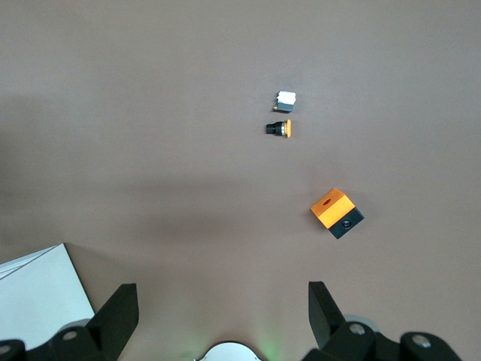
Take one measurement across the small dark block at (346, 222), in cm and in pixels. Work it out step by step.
True span ≈ 6.9 cm
Edge pixels: (332, 234), (359, 212)
Span in the image = √((359 - 332)² + (234 - 212)²) = 35 px
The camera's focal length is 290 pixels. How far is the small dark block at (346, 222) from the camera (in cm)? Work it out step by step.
Depth = focal length × true span / span in the image = 290 × 6.9 / 35 = 57.2 cm
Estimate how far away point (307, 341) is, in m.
0.72
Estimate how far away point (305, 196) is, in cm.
65.6
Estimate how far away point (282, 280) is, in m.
0.69
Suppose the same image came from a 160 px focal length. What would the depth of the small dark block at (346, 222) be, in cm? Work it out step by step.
Depth = focal length × true span / span in the image = 160 × 6.9 / 35 = 31.5 cm
